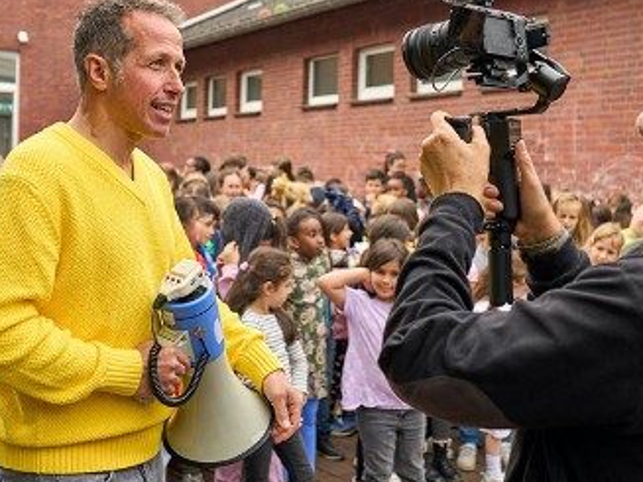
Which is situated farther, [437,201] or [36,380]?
[36,380]

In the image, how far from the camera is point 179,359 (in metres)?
2.22

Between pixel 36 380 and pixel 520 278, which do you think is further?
pixel 520 278

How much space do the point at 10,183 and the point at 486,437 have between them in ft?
14.8

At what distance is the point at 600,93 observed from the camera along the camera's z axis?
10.3 metres

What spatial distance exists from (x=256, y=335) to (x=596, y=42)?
8.71 metres

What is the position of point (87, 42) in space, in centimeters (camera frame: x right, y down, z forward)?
(-60, -51, 236)

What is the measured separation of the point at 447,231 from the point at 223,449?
3.51ft

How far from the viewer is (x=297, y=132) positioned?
16255mm

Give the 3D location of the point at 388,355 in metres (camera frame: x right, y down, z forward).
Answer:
(0.11, 0.18, 1.50)

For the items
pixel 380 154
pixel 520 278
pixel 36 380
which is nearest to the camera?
pixel 36 380

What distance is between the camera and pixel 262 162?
17.4 metres

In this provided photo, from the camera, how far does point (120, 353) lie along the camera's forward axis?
221 centimetres

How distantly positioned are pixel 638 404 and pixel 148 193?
4.84 ft

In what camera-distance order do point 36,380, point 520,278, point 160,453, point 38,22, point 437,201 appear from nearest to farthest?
1. point 437,201
2. point 36,380
3. point 160,453
4. point 520,278
5. point 38,22

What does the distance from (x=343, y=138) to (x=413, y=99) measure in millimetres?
2071

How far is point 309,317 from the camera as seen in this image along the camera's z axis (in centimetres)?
568

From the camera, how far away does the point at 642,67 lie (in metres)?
9.81

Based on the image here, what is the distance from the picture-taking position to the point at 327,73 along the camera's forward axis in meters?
15.8

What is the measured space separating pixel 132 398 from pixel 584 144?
355 inches

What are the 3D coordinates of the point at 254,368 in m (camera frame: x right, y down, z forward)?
(-0.18, 0.34, 2.56)

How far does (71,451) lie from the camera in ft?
7.32

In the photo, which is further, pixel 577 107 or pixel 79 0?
pixel 79 0
